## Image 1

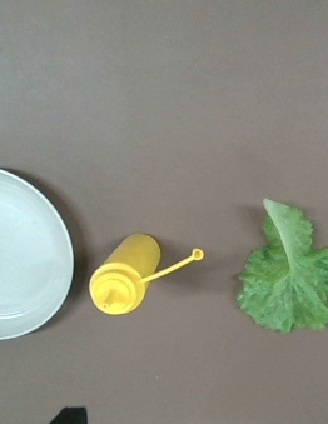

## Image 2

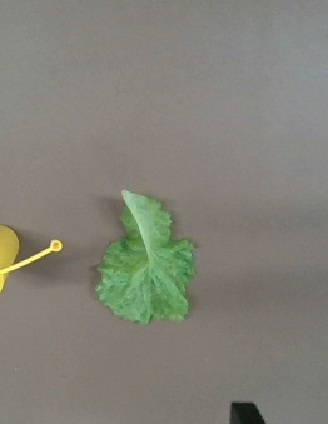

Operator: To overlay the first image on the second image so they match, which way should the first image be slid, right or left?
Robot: left
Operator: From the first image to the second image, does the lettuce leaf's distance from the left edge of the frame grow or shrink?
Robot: shrink
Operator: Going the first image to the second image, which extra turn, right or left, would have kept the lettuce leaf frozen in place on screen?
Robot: left
